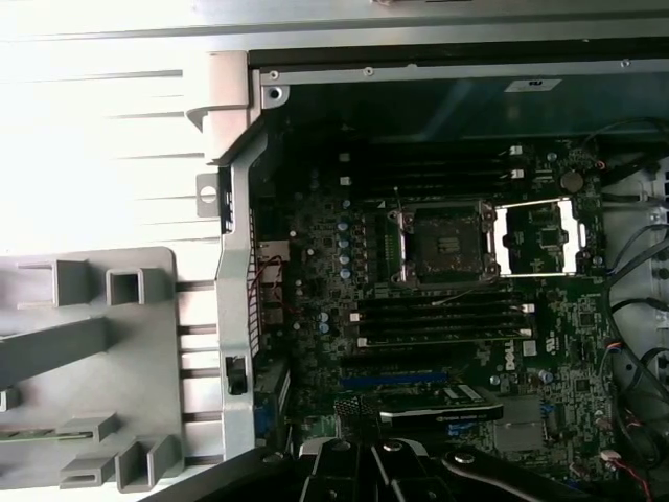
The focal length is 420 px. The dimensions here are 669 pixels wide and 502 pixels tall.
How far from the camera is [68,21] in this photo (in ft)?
1.264

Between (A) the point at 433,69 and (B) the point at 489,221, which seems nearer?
(A) the point at 433,69

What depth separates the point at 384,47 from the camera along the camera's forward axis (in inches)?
8.50

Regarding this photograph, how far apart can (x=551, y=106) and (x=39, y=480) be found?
1.720 feet

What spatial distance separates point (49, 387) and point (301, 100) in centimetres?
34.0

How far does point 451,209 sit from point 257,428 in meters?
0.239

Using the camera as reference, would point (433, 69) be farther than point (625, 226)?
No

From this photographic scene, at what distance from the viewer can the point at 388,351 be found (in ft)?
1.176

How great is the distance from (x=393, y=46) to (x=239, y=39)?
23.0cm

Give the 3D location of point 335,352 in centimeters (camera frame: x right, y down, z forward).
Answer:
(0.2, 8.5, 36.0)

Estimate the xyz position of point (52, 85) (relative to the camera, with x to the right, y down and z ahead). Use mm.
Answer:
(-261, -159, 383)

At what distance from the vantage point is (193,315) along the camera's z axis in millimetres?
378

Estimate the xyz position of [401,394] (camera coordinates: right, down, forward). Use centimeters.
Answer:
(5.4, 10.8, 32.1)

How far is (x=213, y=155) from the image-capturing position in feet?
0.714

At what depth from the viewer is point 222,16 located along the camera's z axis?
38.9cm

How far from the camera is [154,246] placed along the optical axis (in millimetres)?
380

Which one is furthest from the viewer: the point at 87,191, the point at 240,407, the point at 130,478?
the point at 87,191

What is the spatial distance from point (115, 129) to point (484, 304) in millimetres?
372

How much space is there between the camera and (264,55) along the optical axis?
0.703 feet

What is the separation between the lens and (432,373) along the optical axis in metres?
0.358

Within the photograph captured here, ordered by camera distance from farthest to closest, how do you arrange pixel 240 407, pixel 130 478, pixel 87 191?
1. pixel 87 191
2. pixel 130 478
3. pixel 240 407

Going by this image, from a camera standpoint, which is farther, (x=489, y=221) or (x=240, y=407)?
(x=489, y=221)

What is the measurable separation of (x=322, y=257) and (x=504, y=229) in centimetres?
15.8
